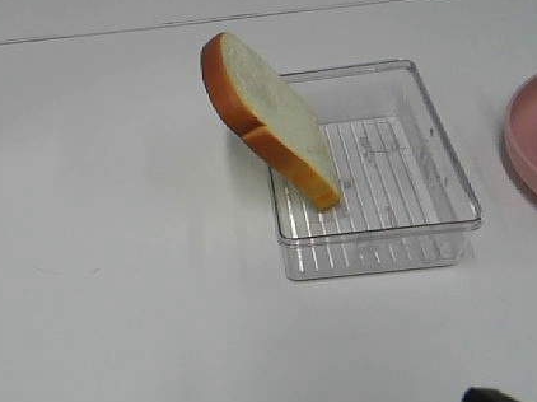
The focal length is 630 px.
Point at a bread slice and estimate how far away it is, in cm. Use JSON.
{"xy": [255, 102], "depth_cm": 43.2}
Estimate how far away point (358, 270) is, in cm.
44.4
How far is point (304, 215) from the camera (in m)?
0.484
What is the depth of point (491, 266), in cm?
44.0
